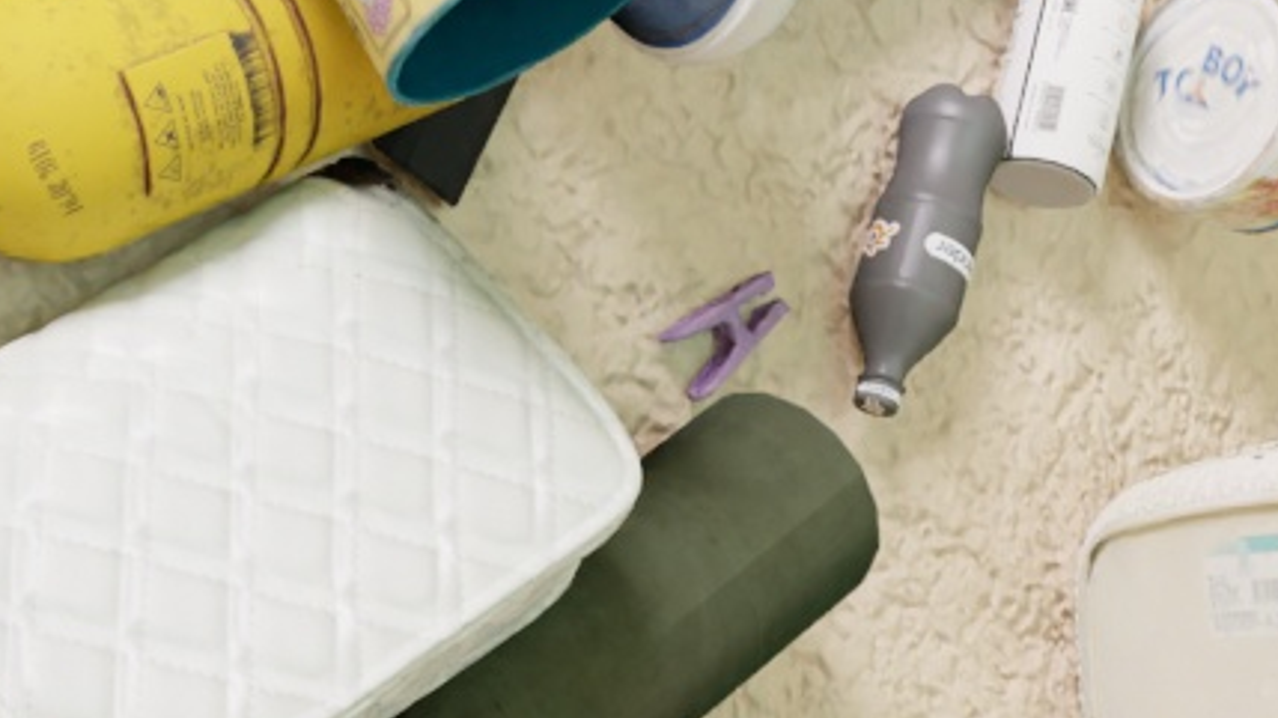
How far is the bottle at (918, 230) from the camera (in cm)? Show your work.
Opposite edges: (960, 88), (873, 416)
Actual size ≈ 10.9 cm
Apparent size = √((960 - 873)² + (416 - 88)²) = 339 px
Focal length ≈ 2730 px
Depth = focal length · actual size / apparent size = 2730 · 10.9 / 339 = 87.8 cm
